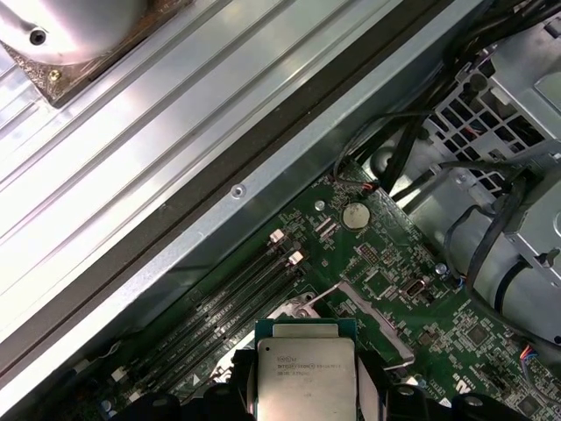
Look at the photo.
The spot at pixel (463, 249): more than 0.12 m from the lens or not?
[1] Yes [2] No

1

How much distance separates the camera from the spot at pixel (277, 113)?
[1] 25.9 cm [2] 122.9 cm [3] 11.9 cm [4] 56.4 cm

3

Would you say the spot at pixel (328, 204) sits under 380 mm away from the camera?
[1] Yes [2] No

1

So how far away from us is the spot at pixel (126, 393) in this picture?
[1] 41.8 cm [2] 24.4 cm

2

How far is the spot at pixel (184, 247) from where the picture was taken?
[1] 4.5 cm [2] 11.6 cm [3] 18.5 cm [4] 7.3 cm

2

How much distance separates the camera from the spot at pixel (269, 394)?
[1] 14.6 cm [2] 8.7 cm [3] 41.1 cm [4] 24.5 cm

1

